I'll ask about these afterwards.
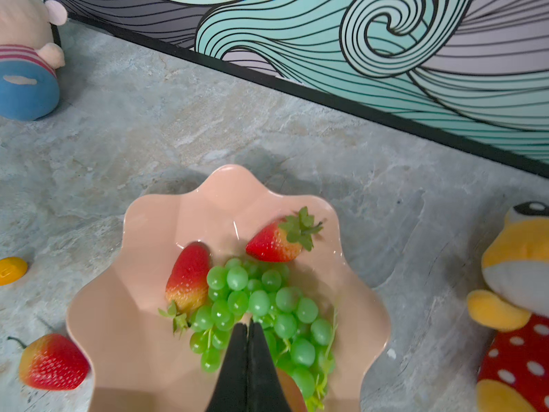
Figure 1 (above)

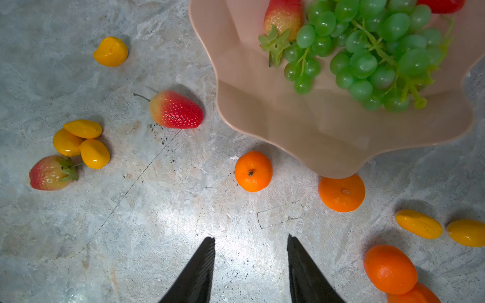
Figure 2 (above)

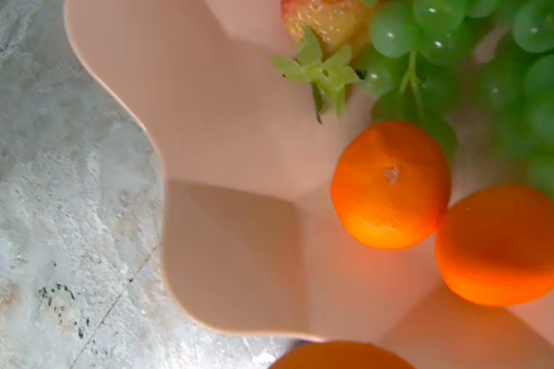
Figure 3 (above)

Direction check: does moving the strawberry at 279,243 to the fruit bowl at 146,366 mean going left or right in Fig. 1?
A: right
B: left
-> B
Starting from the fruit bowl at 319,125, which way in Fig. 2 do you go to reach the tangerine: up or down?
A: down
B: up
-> A
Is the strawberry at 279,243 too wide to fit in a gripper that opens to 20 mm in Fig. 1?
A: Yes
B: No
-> A
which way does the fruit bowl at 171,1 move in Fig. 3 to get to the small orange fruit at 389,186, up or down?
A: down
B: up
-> A
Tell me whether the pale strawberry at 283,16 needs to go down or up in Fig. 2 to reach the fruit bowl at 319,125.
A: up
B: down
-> B
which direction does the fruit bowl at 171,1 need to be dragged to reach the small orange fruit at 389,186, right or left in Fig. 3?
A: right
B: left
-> A
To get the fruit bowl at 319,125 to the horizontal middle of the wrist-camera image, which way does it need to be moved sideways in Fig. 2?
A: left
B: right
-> A
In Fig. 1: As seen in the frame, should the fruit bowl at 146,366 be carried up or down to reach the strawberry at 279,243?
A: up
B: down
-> A
